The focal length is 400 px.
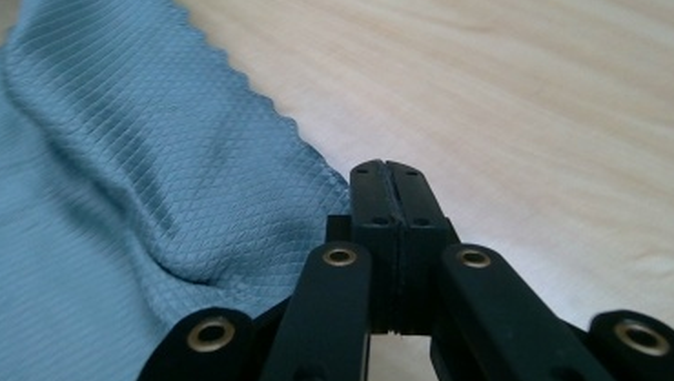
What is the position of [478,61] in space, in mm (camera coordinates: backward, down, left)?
(-187, -63, -69)

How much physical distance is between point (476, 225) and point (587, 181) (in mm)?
52

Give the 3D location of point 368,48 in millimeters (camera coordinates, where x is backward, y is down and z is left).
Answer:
(-193, -70, -16)

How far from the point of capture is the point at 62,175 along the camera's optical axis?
6.29 inches

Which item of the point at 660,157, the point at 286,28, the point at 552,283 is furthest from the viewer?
the point at 286,28

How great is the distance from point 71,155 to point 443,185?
145 mm

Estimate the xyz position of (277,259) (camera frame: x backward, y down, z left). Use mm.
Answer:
(-132, 23, 19)

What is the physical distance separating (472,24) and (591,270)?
0.130 metres

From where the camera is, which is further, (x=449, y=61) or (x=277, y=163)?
(x=449, y=61)

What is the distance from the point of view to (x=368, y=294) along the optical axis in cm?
6.4

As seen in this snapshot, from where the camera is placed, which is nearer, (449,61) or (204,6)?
(449,61)

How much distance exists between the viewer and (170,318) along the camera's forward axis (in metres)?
0.120

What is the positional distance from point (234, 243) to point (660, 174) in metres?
0.171

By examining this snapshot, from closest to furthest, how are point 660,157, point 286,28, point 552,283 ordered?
point 552,283 → point 660,157 → point 286,28

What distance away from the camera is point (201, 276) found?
0.423ft

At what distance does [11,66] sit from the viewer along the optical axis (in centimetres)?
16.4

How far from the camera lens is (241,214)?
133mm

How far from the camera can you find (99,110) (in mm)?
159

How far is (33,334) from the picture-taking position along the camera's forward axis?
12.5 centimetres

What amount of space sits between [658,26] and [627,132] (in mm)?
76

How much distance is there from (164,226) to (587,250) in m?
0.151

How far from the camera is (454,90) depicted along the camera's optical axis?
18.0cm
